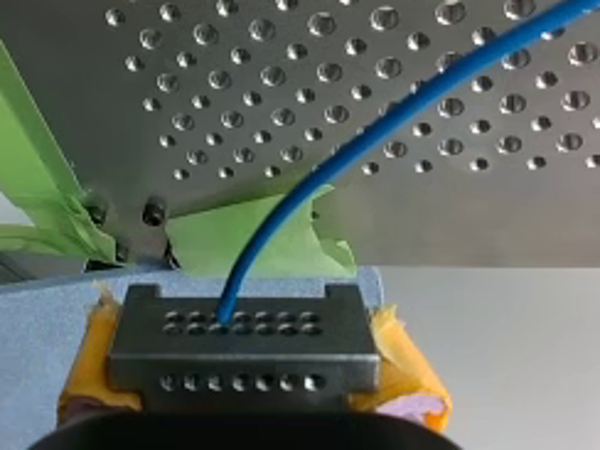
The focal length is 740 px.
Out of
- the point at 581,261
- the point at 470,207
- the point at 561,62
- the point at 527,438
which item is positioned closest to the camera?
the point at 561,62

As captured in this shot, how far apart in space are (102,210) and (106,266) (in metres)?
0.053

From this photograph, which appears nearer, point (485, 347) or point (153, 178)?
point (153, 178)

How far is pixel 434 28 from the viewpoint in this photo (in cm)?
24.4

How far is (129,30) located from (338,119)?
0.083 meters

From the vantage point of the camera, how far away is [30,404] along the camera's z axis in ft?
1.445

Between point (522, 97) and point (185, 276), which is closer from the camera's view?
point (522, 97)

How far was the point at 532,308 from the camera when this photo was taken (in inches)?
14.85

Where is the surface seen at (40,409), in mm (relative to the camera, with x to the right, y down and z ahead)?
(-160, 114, 444)

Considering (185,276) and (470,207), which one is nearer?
(470,207)

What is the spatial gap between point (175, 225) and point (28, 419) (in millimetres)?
200

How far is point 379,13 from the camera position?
0.241m

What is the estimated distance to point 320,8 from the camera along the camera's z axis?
24.1 cm

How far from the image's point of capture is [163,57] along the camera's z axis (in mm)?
263

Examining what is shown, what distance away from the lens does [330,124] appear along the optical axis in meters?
0.282

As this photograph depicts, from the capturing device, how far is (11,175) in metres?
0.329

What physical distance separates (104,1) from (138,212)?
0.117m

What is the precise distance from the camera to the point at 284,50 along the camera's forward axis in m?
0.256

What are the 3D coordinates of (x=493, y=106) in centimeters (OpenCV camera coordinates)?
(6.7, -4.1, 26.7)

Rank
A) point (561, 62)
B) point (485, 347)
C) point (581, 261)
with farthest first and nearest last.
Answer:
1. point (485, 347)
2. point (581, 261)
3. point (561, 62)

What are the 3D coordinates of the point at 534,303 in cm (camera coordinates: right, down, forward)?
(11.3, 3.8, 37.3)

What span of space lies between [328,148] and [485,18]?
78 millimetres
